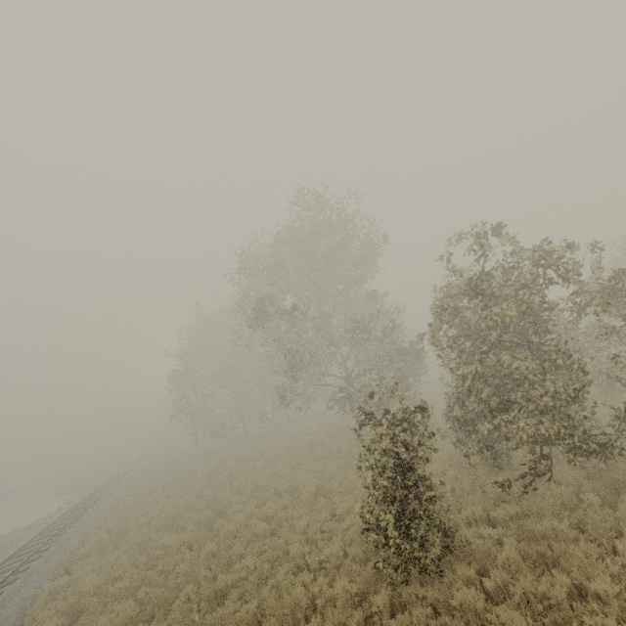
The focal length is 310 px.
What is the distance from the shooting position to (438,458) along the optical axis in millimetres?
13539

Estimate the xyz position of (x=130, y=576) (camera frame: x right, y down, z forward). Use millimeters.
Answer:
(-6584, 9514, 11297)

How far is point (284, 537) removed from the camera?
10.1 meters

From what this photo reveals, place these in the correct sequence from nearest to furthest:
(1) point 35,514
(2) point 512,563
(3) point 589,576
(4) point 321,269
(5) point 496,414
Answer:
(3) point 589,576 < (2) point 512,563 < (5) point 496,414 < (4) point 321,269 < (1) point 35,514

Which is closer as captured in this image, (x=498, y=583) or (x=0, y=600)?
(x=498, y=583)

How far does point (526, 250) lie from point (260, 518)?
43.1 ft

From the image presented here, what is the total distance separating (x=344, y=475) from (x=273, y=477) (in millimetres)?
4651

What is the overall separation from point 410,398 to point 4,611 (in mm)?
18768

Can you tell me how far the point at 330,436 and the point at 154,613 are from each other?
47.8 feet

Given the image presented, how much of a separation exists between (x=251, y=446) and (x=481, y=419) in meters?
25.2

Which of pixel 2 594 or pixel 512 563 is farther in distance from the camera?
pixel 2 594

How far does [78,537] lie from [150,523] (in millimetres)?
4216

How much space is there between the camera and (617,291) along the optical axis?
8875mm

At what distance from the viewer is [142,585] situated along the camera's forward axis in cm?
1015

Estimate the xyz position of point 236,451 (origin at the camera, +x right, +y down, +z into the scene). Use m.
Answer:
(-7.42, 13.37, 30.23)

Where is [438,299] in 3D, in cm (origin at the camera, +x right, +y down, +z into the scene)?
(409, -43, 1020)

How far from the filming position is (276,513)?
1230cm

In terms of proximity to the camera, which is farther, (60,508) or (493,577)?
(60,508)

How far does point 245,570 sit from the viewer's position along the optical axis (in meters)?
9.05

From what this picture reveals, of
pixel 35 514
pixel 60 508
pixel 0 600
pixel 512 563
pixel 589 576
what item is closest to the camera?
pixel 589 576

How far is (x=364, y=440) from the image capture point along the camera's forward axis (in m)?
8.19
